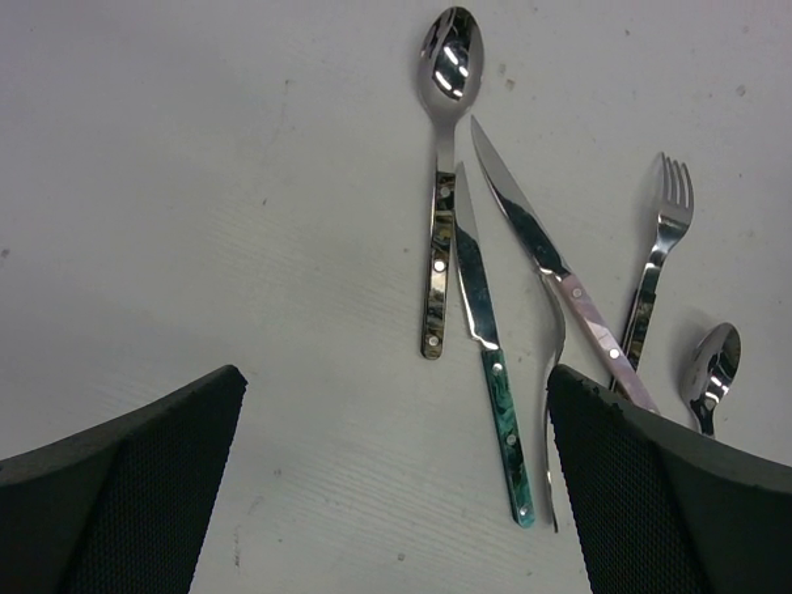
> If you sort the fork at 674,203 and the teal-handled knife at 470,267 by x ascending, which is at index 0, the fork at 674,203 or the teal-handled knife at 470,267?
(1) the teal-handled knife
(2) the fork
(1)
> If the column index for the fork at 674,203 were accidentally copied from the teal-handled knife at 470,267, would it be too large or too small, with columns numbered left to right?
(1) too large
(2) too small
(2)
